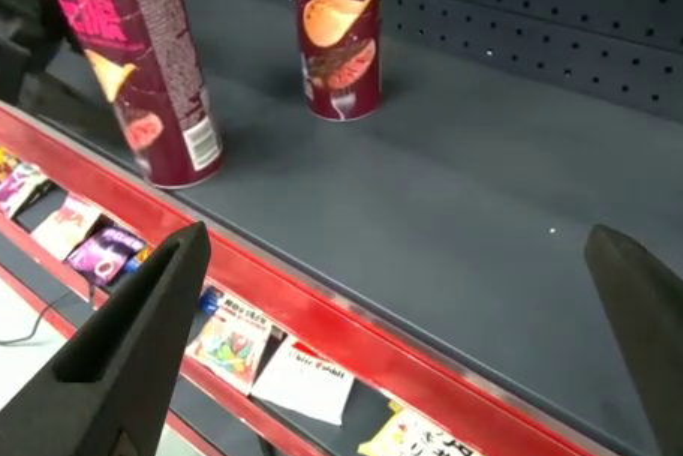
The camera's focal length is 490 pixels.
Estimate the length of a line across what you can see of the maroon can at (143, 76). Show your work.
Actual size ≈ 5.9 cm
Edge pixels: (107, 94), (195, 51)
Size in the image = √((195 - 107)² + (94 - 51)²) = 98 px
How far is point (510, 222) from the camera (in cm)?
33.2
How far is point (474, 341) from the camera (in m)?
0.270
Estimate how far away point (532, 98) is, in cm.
43.6
